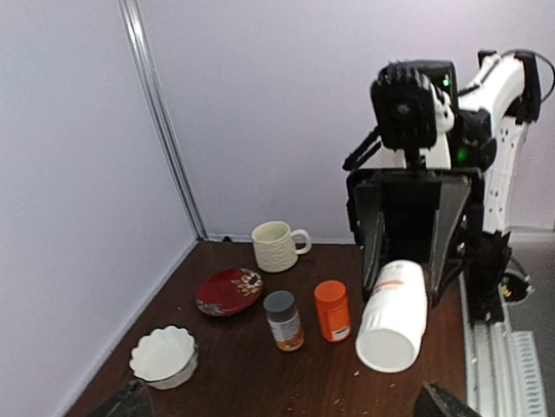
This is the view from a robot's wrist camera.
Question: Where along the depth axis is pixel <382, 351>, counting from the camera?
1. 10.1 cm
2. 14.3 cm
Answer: 2. 14.3 cm

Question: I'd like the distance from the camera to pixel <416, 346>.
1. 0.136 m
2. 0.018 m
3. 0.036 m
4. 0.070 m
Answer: 1. 0.136 m

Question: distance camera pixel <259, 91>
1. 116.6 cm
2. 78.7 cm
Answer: 2. 78.7 cm

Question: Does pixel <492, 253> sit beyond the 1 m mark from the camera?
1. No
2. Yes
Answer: 1. No

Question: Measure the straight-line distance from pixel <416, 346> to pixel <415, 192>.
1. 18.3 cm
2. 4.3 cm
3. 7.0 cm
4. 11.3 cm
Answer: 4. 11.3 cm

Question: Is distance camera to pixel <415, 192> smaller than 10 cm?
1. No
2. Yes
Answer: 1. No

